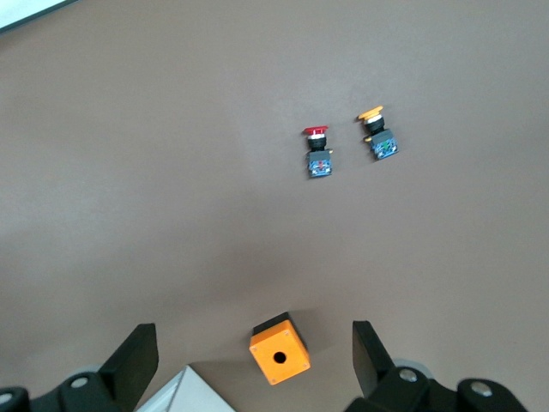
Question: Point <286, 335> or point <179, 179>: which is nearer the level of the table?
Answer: point <179, 179>

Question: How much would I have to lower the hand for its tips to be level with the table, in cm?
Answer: 39.8 centimetres

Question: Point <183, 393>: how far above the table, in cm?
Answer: 7.4 centimetres

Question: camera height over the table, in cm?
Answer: 55.1 centimetres

